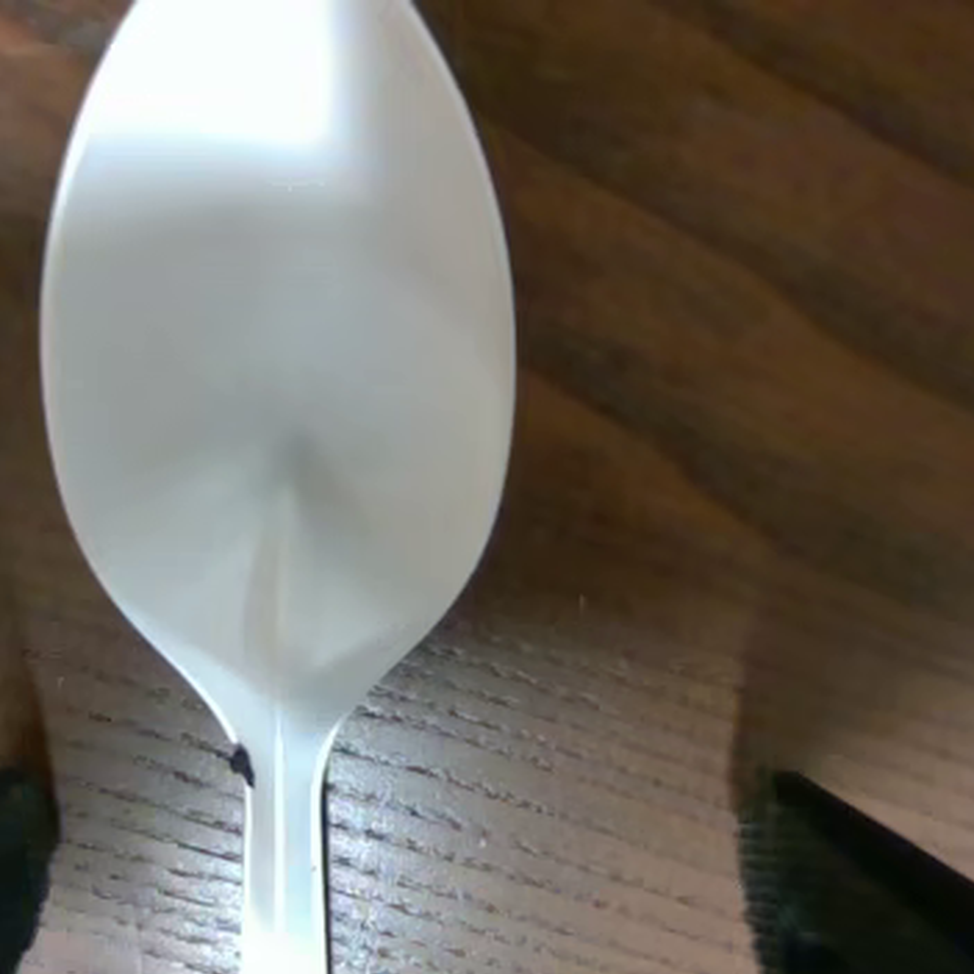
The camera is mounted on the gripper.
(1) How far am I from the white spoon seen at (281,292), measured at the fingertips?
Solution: approx. 0.056 metres
